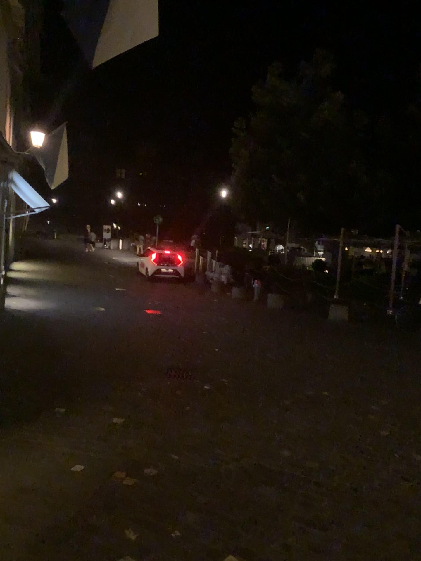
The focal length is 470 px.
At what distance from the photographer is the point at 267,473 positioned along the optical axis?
3430mm

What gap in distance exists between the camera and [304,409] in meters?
4.89

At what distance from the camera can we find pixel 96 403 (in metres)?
4.66

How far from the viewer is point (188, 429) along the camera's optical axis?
13.7 feet

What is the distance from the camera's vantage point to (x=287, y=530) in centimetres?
274

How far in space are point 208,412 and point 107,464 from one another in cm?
148

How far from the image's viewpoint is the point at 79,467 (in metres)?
3.32

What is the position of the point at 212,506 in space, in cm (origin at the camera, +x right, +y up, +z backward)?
(2, -145, -293)

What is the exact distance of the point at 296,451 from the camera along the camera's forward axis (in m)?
3.86

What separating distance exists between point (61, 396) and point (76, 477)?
1.69m

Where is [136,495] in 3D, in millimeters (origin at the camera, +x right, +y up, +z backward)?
(-471, -1411, -2986)

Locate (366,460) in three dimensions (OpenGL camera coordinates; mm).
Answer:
(1267, -1505, -3785)

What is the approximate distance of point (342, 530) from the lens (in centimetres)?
279

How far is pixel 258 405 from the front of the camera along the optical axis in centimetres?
496
